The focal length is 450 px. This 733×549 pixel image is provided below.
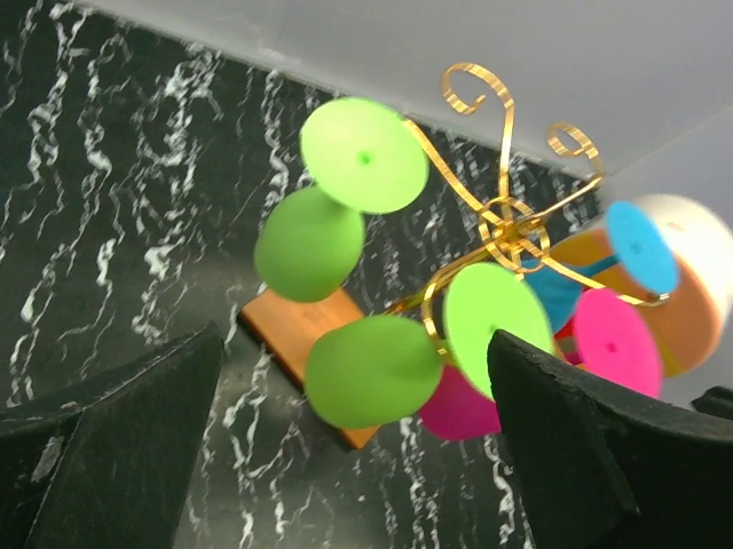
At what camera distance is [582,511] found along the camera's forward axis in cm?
8.5

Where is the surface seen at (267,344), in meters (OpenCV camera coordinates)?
(-0.105, 0.078, 0.518)

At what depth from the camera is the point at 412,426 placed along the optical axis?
57.0 centimetres

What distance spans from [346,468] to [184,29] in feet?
2.08

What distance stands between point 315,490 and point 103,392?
1.491 ft

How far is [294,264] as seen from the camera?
331mm

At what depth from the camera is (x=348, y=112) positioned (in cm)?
25.8

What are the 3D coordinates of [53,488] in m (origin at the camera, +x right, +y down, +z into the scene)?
(-0.047, 0.033, 0.068)

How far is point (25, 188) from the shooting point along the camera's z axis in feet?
1.54

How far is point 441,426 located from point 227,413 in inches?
9.44

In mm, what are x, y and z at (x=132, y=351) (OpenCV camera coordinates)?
(-233, 77, 459)

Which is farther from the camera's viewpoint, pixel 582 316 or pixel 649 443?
pixel 582 316

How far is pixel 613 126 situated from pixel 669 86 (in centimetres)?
11.0

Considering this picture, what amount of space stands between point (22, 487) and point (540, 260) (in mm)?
305

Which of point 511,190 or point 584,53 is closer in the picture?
point 584,53

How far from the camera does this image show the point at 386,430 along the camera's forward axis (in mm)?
552

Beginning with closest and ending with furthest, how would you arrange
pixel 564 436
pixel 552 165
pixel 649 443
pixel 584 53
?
pixel 649 443 < pixel 564 436 < pixel 584 53 < pixel 552 165

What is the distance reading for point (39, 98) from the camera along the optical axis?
512 mm

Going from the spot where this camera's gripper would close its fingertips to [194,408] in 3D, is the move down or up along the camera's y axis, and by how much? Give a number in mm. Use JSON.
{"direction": "down", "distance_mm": 18}

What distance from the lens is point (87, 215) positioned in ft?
1.60

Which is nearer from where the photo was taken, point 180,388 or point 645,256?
point 180,388

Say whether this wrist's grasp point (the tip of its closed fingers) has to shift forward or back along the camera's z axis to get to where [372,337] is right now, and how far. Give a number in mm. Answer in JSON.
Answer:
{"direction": "forward", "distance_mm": 146}

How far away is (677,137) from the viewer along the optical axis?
0.89m

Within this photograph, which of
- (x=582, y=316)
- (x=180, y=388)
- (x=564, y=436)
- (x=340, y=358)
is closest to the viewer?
(x=564, y=436)

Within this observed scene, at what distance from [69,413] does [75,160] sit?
1.744ft

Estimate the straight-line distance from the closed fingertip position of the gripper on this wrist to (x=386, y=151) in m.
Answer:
0.14

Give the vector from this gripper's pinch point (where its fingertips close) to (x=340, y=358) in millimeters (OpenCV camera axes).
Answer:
(-10, 36, 156)
